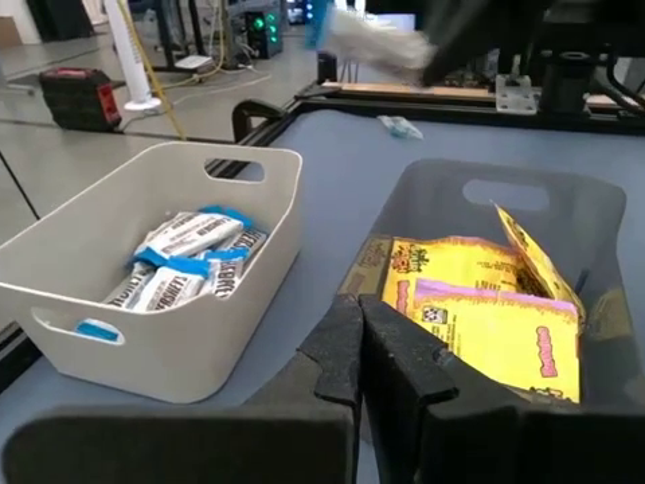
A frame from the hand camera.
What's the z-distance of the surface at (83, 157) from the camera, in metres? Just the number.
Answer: 2.645
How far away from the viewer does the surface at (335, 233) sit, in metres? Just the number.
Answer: 0.389
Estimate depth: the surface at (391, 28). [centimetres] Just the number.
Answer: 26.2
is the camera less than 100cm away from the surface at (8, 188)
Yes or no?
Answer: No.
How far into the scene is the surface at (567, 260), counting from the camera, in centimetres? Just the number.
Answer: 30.0
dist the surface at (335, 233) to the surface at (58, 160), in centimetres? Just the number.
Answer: 280.4
